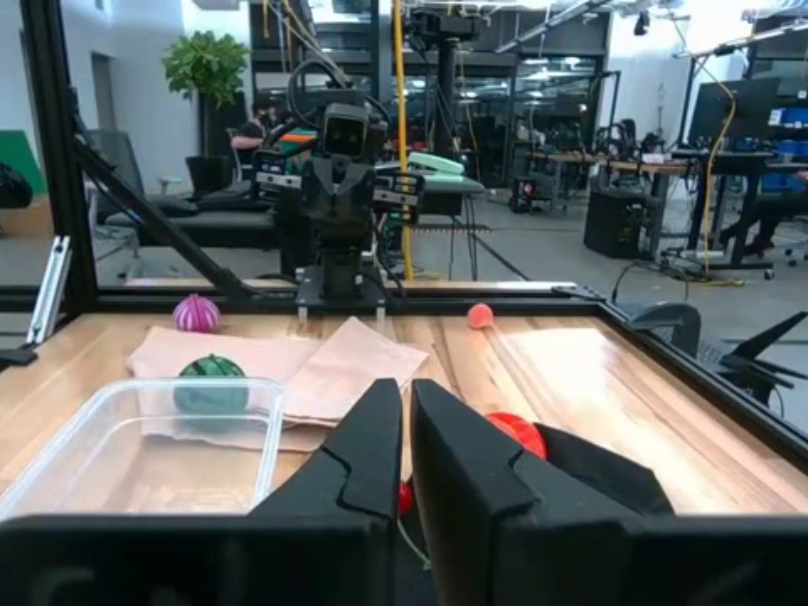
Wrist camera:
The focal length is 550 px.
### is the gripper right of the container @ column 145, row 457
yes

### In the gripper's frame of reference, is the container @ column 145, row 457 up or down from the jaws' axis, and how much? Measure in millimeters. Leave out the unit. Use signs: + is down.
+207

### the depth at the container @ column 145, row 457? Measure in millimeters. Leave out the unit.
433

